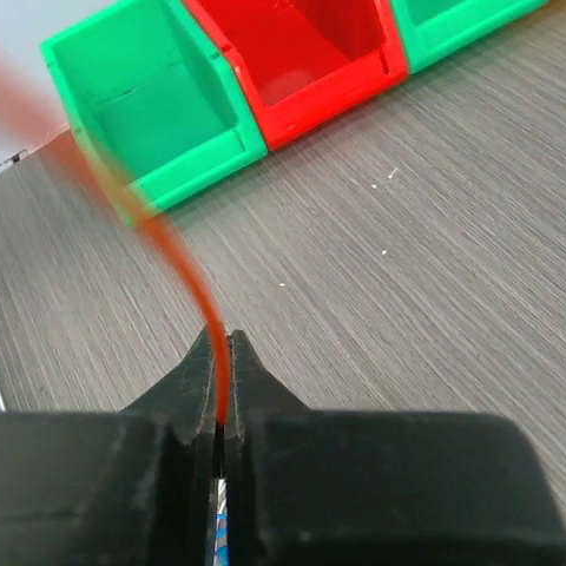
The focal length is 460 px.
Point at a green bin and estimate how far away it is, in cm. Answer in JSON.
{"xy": [150, 93], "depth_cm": 43.7}
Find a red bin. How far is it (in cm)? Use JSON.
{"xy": [307, 59], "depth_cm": 40.9}
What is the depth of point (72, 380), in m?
0.332
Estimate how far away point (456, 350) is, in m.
0.277
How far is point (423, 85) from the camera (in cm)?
36.8
